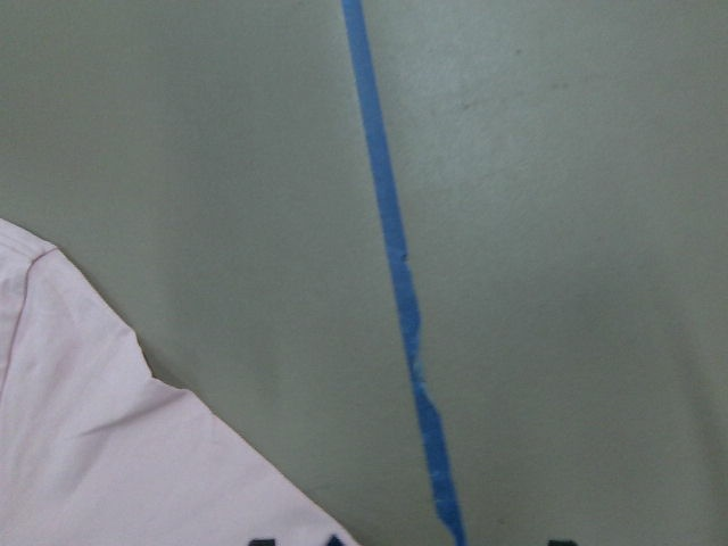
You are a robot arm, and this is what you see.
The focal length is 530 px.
What depth does the camera see the point at (437,239) at? Use a full sentence.
Answer:
In camera coordinates, the point at (437,239) has a depth of 0.247 m.
What's the 3D distance the point at (437,239) to the point at (205,309)? Use a full sentence.
Answer:
A straight line from the point at (437,239) to the point at (205,309) would be 0.118 m long.
Find the distance between the point at (137,388) and the point at (482,31). Use a full sentence.
Answer:
Measured in 3D, the distance from the point at (137,388) to the point at (482,31) is 0.244 m.
How far back from the lens is the point at (534,276)? Use a full sentence.
Answer:
In this image, the depth of the point at (534,276) is roughly 0.237 m.
What is the depth value of the point at (67,385)? Use a full sentence.
Answer:
The picture puts the point at (67,385) at a depth of 0.258 m.
How far away does the point at (482,31) sit from the point where this was shot? Use a full sentence.
Answer:
The picture puts the point at (482,31) at a depth of 0.262 m.
